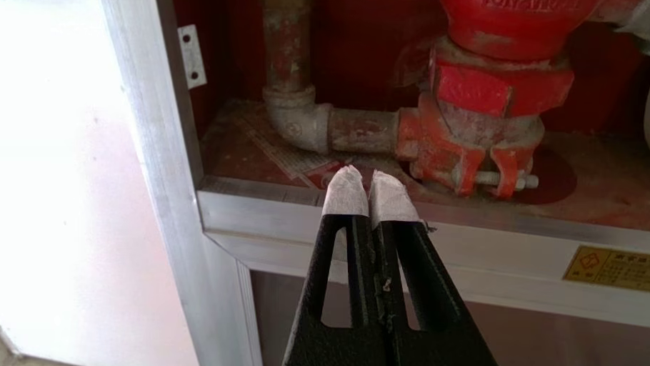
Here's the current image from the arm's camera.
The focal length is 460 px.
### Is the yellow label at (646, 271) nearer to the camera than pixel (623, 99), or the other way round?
yellow label at (646, 271)

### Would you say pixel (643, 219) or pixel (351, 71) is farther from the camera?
pixel (351, 71)

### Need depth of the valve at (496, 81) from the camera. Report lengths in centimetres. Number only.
29.5

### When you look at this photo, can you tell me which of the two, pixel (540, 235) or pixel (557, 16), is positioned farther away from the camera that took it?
pixel (540, 235)

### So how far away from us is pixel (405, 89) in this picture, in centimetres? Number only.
44.2

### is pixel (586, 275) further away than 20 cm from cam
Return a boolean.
True

